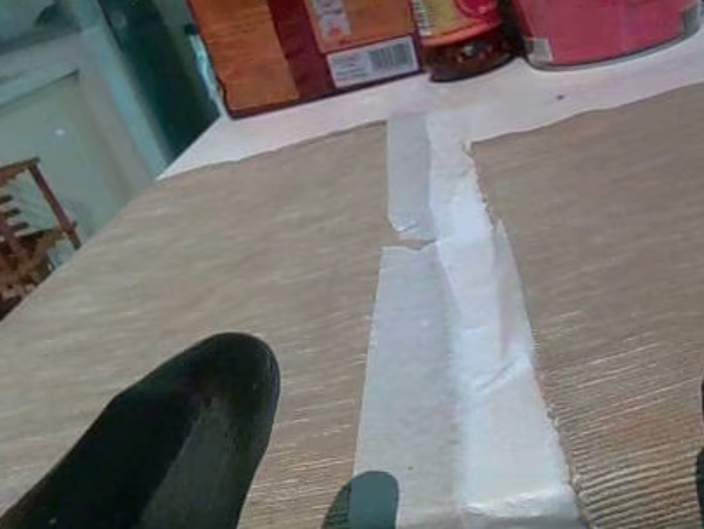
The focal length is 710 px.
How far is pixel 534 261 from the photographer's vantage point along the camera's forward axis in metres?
0.21

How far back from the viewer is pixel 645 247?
0.19 metres

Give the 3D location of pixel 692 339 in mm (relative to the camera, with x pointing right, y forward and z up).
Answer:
(76, 148, -16)

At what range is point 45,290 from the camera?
0.33 m

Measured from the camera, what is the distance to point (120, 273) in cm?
32.0

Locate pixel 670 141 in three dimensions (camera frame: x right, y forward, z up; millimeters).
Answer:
(120, 256, 47)

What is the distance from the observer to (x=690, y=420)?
4.98 inches

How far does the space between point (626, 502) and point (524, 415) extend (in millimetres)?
32

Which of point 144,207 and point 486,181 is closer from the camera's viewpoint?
point 486,181

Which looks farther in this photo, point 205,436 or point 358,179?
point 358,179

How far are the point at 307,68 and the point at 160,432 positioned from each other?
487 millimetres

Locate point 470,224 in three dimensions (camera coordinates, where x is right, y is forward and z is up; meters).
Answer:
(0.042, 0.246, 0.014)

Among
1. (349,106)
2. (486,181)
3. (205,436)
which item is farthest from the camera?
(349,106)

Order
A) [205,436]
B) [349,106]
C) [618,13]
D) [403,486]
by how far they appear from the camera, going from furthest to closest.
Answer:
1. [349,106]
2. [618,13]
3. [403,486]
4. [205,436]

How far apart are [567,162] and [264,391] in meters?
0.20

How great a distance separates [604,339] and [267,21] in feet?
1.40

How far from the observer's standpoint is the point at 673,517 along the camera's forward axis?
115 mm

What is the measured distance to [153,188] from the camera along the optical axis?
43.9 centimetres

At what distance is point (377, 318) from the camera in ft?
0.67

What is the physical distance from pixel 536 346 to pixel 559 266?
40mm

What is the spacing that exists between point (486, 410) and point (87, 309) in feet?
0.64

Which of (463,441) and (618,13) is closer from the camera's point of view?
(463,441)

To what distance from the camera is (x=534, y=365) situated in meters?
0.16
